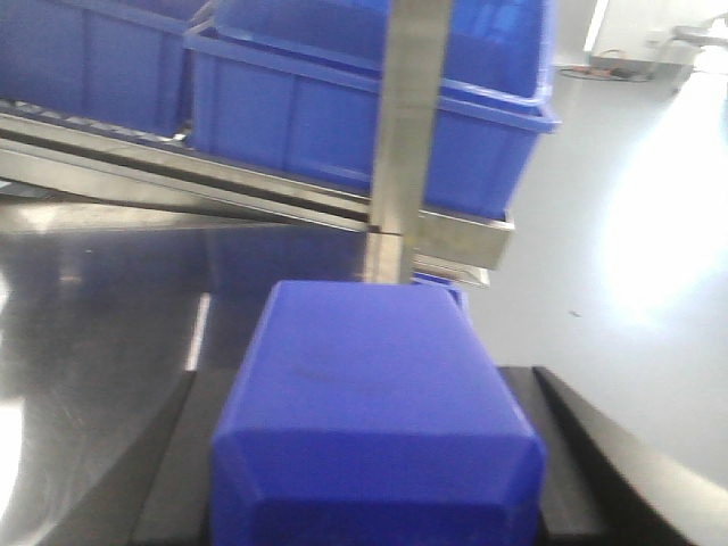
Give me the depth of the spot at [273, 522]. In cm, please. 6.6 centimeters.
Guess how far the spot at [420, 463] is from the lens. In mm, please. 68 millimeters.
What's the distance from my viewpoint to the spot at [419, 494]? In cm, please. 6.6 centimeters.
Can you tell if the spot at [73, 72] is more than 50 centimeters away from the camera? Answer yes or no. Yes.
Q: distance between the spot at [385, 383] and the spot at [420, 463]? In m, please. 0.014 meters.
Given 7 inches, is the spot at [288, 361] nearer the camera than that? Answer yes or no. Yes.
